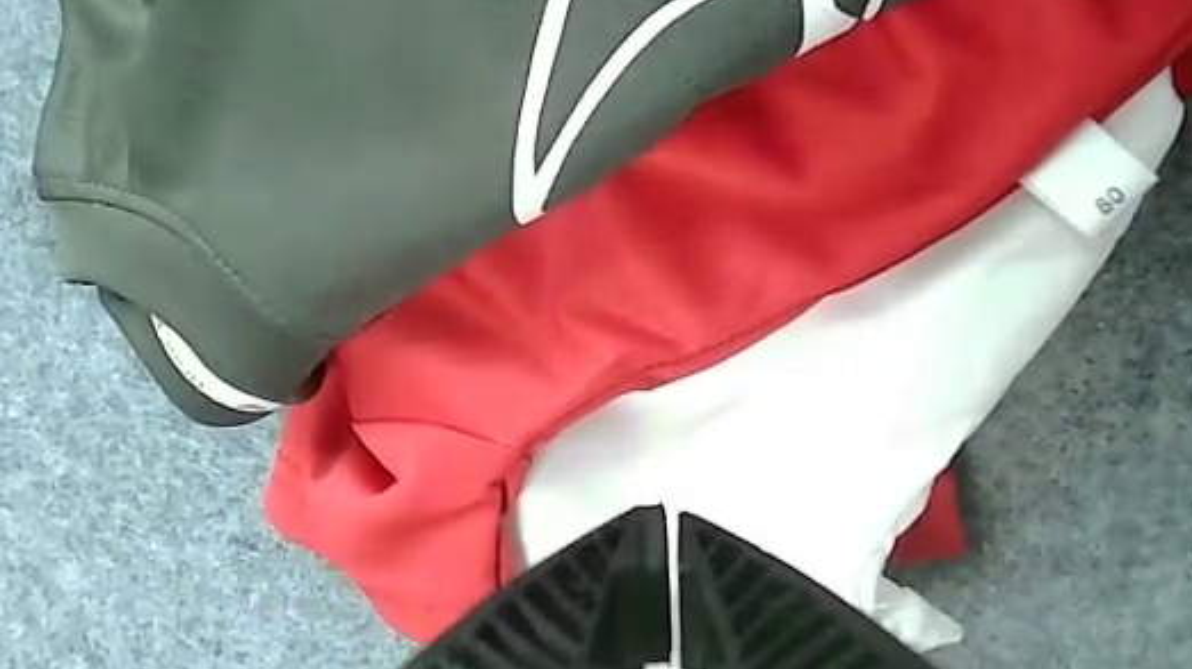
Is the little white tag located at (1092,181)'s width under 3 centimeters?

yes

